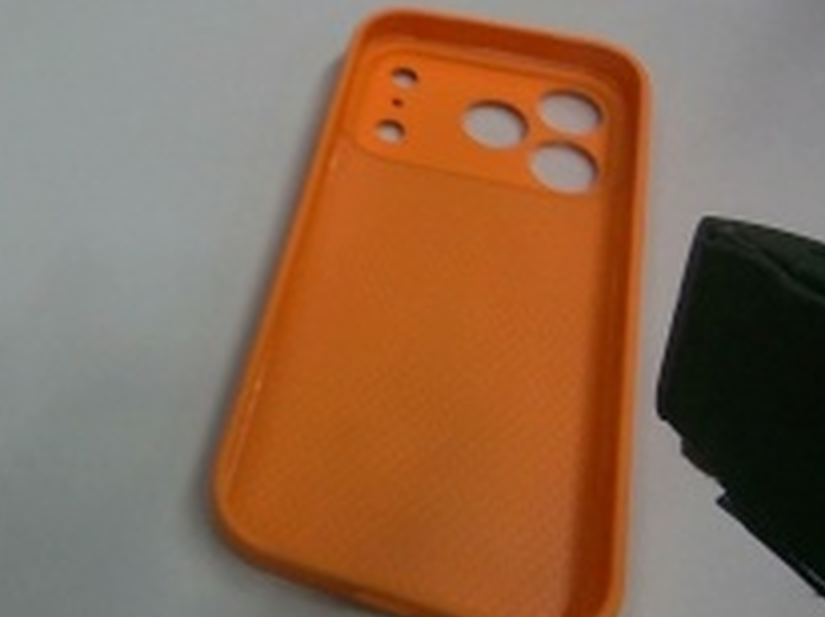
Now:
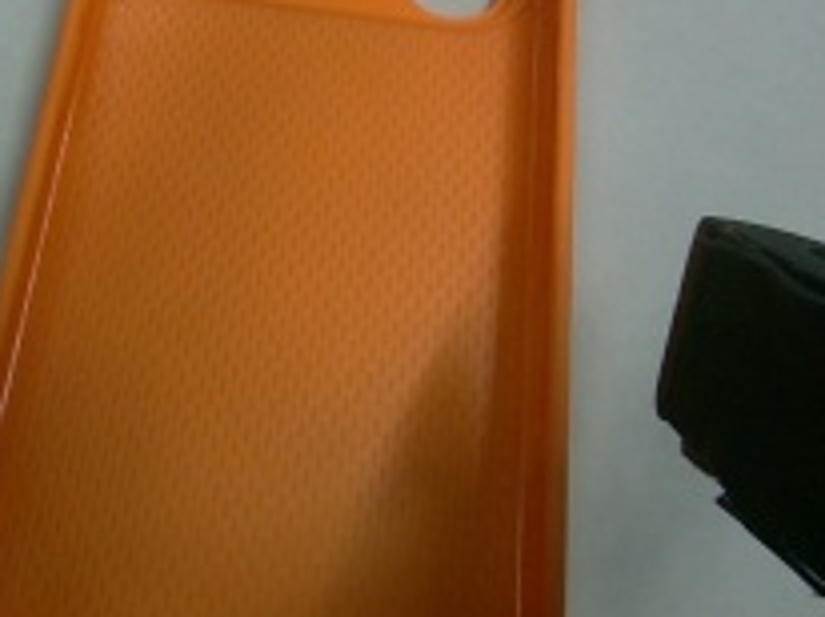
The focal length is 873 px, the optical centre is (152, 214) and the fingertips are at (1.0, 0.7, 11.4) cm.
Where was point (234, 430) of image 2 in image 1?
[399, 423]
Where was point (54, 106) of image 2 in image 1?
[301, 220]
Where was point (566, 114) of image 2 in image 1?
[638, 252]
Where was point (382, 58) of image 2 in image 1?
[514, 210]
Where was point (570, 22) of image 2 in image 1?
[643, 197]
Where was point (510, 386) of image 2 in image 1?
[591, 421]
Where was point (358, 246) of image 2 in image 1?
[490, 323]
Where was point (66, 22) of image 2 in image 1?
[309, 169]
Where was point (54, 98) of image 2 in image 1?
[301, 215]
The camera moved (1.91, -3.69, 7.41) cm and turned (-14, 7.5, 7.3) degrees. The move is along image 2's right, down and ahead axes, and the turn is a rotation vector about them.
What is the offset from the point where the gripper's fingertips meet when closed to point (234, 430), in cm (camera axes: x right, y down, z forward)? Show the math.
Same point in image 1: (399, 423)
Lens distortion: small
Corrected for the turn = (399, 423) rotated by (14, -7.5, -7.3) degrees = (285, 179)
Parallax in y = 179 − 430 = -251 px
Pixels from centre = 179 − 214 = -35 px
Depth = (focal length × move down − pixels from centre × move ahead) / parallax = (873 × (-3.69) − (-35) × 7.41) / (-251) = (-3221.37 − (-259.35)) / (-251) = -2962.02 / (-251) = 11.8 cm
Right of the camera = (x − centre x) × depth / focal length = (234 − 152) × 11.8 / 873 = 1.1 cm
Down from the camera = (y − centre y) × depth / focal length = (430 − 214) × 11.8 / 873 = 2.9 cm
From the fingertips = (right, down, depth) − fingertips = (1.1, 2.9, 11.8) − (1.0, 0.7, 11.4) = (0.1, 2.2, 0.4) cm
Would the fingertips close on that exact spot? no
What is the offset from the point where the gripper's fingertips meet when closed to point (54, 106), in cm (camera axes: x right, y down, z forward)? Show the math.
Same point in image 1: (301, 220)
Lens distortion: small
Corrected for the turn = (301, 220) rotated by (14, -7.5, -7.3) degrees = (174, -8)
Parallax in x = 174 − 54 = 120 px
Pixels from centre = 174 − 152 = 22 px
Depth = (focal length × move right − pixels from centre × move ahead) / parallax = (873 × 1.91 − 22 × 7.41) / 120 = (1667.43 − 163.02) / 120 = 1504.41 / 120 = 12.5 cm
Right of the camera = (x − centre x) × depth / focal length = (54 − 152) × 12.5 / 873 = -1.4 cm
Down from the camera = (y − centre y) × depth / focal length = (106 − 214) × 12.5 / 873 = -1.5 cm
From the fingertips = (right, down, depth) − fingertips = (-1.4, -1.5, 12.5) − (1.0, 0.7, 11.4) = (-2.4, -2.2, 1.1) cm
Would the fingertips close on that exact spot? no
